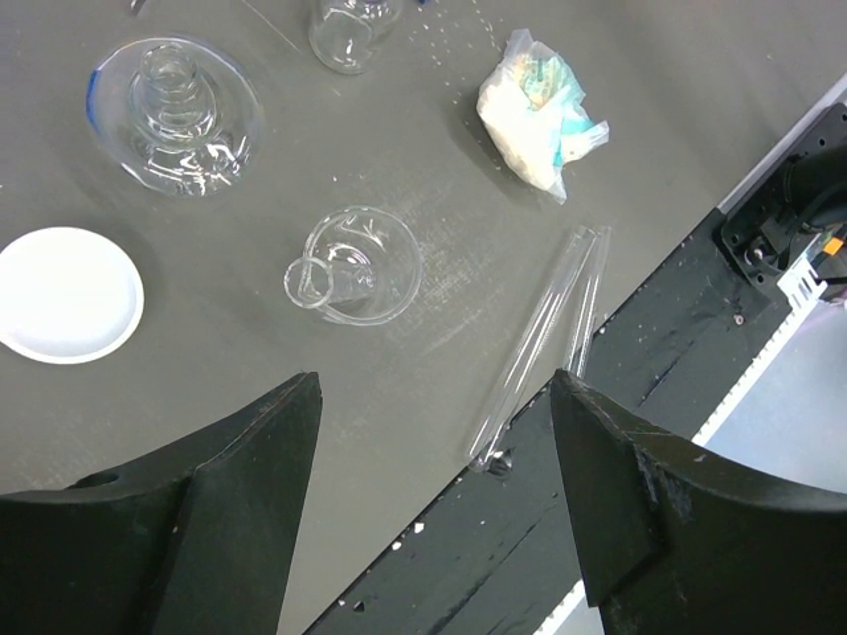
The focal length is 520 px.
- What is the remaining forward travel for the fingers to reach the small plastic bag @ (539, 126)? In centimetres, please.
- 21.6 centimetres or so.
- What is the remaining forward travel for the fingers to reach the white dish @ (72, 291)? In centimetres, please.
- 8.8 centimetres or so.
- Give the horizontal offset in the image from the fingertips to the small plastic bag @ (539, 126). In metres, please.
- 0.064 metres to the right to line up with the small plastic bag @ (539, 126).
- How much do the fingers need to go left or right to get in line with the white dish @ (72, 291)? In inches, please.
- Roughly 7.0 inches to the left.
